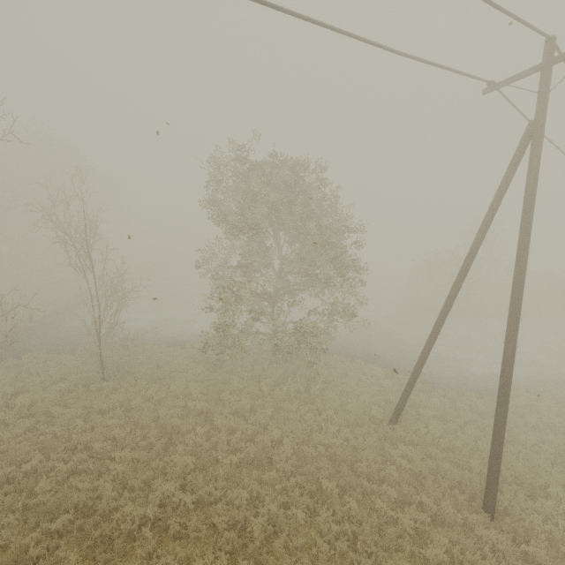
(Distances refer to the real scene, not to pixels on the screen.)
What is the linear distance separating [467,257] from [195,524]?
10.5m

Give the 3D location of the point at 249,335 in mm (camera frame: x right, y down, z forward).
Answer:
(-1722, 2732, 14695)

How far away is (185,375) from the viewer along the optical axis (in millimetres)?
14156

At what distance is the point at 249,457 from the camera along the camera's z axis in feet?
31.1

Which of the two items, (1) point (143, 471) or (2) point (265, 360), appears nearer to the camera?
(1) point (143, 471)

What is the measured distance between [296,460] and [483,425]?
8.31 m

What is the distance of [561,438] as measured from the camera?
1103cm

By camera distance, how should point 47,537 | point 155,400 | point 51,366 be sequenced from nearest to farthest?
1. point 47,537
2. point 155,400
3. point 51,366

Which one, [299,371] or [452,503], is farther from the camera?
[299,371]

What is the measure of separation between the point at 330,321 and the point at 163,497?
9825 mm

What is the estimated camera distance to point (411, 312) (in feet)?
96.2

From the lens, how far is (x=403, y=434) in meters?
10.8

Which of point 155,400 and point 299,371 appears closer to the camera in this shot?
point 155,400

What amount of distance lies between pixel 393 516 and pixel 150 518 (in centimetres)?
646

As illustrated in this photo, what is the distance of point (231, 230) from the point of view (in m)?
13.3

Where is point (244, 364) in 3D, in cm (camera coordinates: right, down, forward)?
(-202, 439, 1520)

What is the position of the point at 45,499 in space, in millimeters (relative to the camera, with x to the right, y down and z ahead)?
(-6473, 5919, 7715)

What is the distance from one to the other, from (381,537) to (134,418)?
920 centimetres

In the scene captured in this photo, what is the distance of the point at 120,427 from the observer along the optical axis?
10750mm

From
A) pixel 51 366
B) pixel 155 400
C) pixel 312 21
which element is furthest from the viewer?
pixel 51 366

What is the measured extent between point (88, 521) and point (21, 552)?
136 centimetres

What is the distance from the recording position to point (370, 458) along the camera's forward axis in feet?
30.8

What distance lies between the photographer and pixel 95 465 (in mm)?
8602
